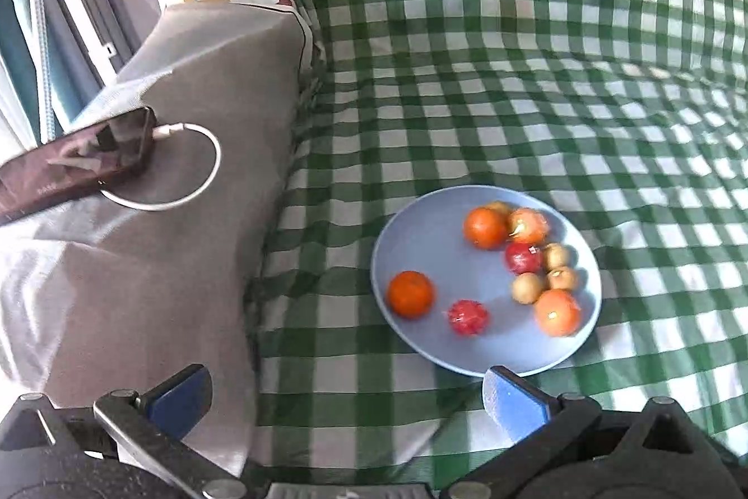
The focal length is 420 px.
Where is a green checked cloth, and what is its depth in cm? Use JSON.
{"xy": [609, 57], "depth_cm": 53.2}
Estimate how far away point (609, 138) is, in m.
0.427
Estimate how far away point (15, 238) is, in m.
0.211
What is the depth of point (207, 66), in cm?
32.8
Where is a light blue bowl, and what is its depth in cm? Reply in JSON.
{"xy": [422, 239], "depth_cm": 36.3}
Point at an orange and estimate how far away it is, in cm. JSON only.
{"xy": [410, 292], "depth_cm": 31.1}
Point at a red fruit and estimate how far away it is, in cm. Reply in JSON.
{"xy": [469, 318], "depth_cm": 29.7}
